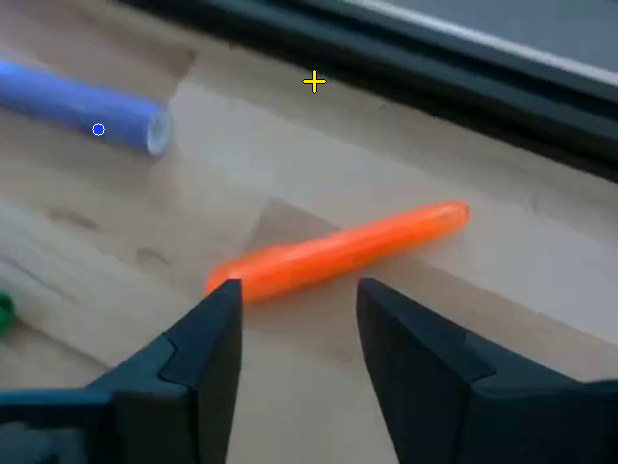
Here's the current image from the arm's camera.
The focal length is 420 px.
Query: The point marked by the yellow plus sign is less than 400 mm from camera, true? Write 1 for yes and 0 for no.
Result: 1
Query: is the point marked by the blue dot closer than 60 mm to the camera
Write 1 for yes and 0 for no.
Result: 0
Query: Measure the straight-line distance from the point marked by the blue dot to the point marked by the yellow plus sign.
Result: 84 mm.
